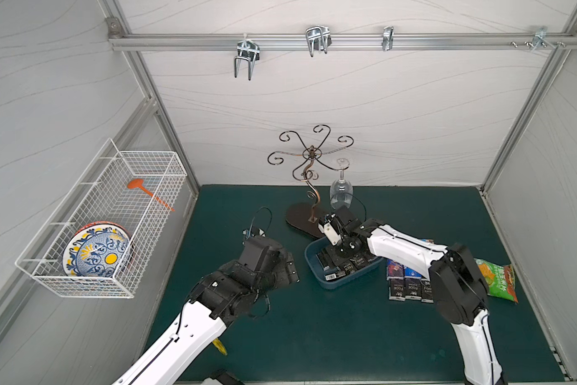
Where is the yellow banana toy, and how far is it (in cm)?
(216, 342), 80.1 cm
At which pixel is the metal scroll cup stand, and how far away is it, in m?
(305, 172), 0.959 m
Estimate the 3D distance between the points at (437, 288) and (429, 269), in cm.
3.7
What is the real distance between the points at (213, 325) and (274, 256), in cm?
15.3
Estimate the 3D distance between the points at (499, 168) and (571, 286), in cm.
62.0
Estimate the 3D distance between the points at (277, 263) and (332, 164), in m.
0.36
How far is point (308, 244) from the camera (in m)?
0.98
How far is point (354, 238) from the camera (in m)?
0.72
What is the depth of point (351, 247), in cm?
72.4
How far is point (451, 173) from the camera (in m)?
1.21
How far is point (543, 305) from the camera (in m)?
0.97
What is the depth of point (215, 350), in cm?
80.2
